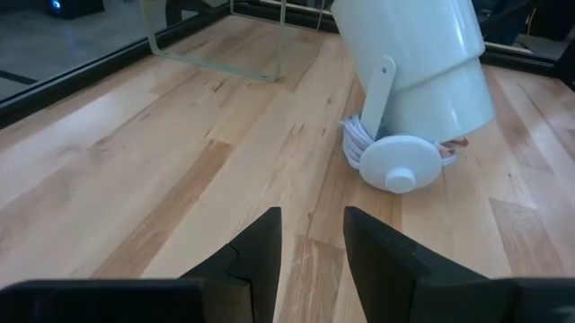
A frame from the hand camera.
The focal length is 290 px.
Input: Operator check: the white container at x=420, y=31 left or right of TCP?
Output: Confirmed: right.
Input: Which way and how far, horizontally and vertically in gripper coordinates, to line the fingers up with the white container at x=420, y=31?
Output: It's 9.0 cm right and 7.5 cm up.
